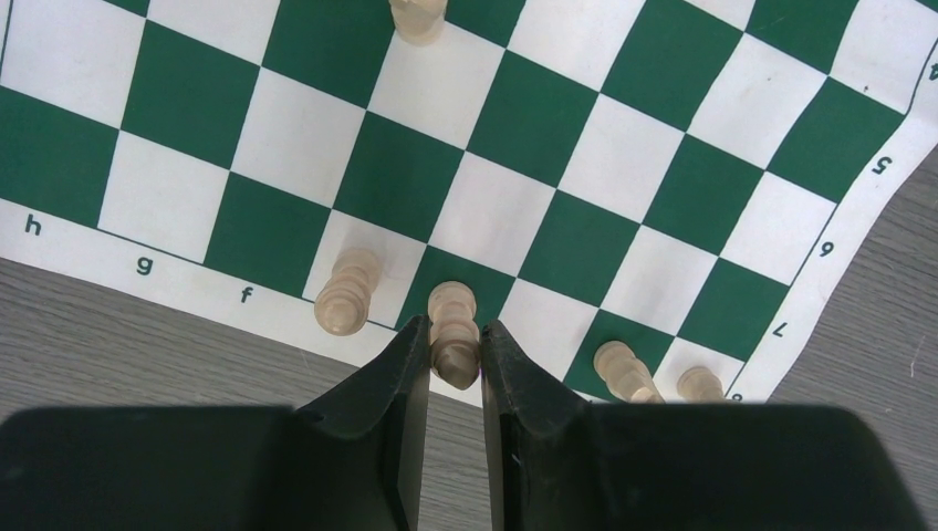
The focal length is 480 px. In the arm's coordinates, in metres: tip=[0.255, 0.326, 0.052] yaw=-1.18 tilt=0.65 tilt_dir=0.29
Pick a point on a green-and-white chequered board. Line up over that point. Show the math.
Green-and-white chequered board: pixel (629, 160)
Where the gripper would land: (453, 329)
Error right in the picture ≈ 0.069 m
Error up in the picture ≈ 0.052 m
Picture right, in the arm's axes = (cos(yaw), sin(yaw)) = (cos(-1.18), sin(-1.18)) = (0.381, -0.925)
Picture up, in the arm's axes = (-sin(yaw), cos(yaw)) = (0.925, 0.381)
Move = error right × picture right + error up × picture up = 0.069 × (0.381, -0.925) + 0.052 × (0.925, 0.381) = (0.074, -0.044) m
Target = tip + move = (0.255, 0.326) + (0.074, -0.044) = (0.329, 0.282) m
Distance to move = √(0.074² + (-0.044)²) = 0.086 m
Lined up already (within 0.02 m)? 0.086 ≥ 0.02, so no
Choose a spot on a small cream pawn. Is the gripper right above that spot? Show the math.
Small cream pawn: pixel (343, 301)
Where the gripper would land: (453, 329)
Error right in the picture ≈ -0.032 m
Error up in the picture ≈ 0.012 m
Picture right, in the arm's axes = (cos(yaw), sin(yaw)) = (cos(-1.18), sin(-1.18)) = (0.381, -0.925)
Picture up, in the arm's axes = (-sin(yaw), cos(yaw)) = (0.925, 0.381)
Move = error right × picture right + error up × picture up = -0.032 × (0.381, -0.925) + 0.012 × (0.925, 0.381) = (-0.001, 0.034) m
Target = tip + move = (0.255, 0.326) + (-0.001, 0.034) = (0.254, 0.360) m
Distance to move = √((-0.001)² + 0.034²) = 0.034 m
Lined up (within 0.02 m)? 0.034 ≥ 0.02, so no
